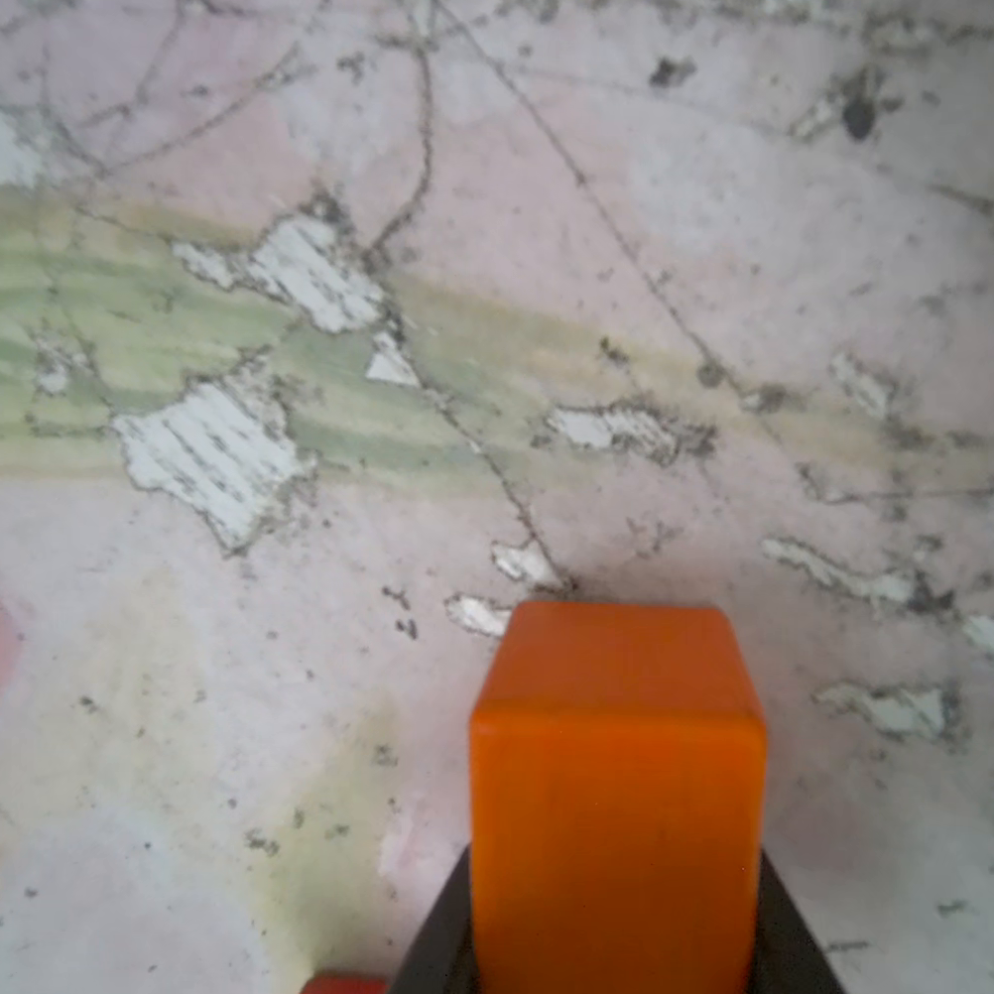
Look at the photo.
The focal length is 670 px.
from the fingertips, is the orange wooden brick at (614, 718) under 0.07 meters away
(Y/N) Y
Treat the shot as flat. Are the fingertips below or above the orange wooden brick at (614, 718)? below
